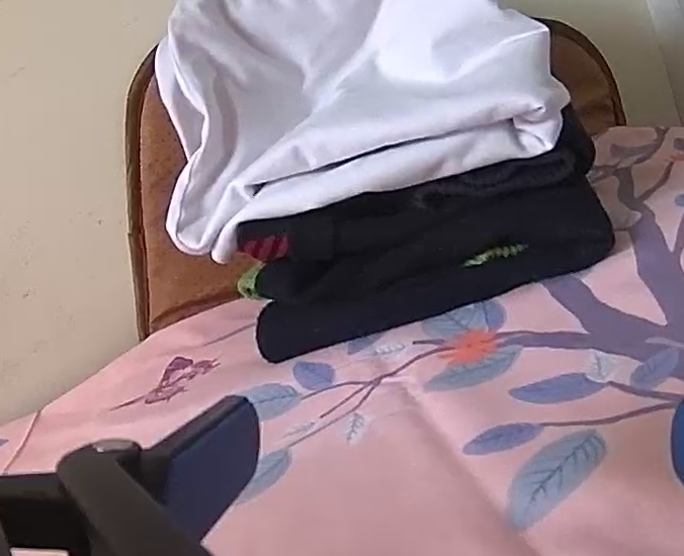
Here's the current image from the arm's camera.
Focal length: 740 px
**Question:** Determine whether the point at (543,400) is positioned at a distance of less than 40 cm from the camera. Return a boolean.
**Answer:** true

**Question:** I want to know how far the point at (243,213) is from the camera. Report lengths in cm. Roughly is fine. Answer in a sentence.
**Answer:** The distance from the camera to the point at (243,213) is 38 cm.

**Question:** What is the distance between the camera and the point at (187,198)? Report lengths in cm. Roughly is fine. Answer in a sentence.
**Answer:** The distance between the lens and the point at (187,198) is 40 cm.

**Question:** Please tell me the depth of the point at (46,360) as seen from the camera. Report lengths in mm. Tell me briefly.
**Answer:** The point at (46,360) is at a depth of 547 mm.

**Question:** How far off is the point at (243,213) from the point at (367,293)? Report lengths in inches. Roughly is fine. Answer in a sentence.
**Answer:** A straight line from the point at (367,293) to the point at (243,213) would be 3 in long.

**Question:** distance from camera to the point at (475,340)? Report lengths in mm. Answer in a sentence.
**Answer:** The distance from the camera to the point at (475,340) is 339 mm.

